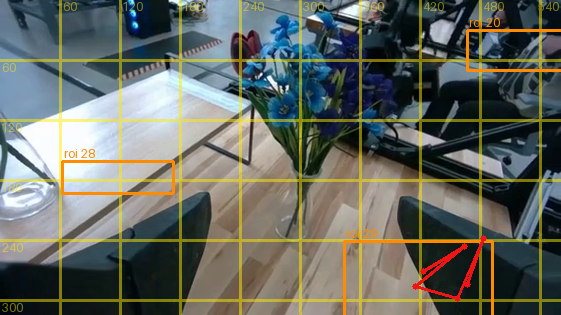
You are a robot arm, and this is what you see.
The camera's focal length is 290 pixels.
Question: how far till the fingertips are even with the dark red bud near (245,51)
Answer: Approx. 21.6 centimeters

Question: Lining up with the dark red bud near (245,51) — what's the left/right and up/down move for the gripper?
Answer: Left 4.8 centimeters / up 6.1 centimeters

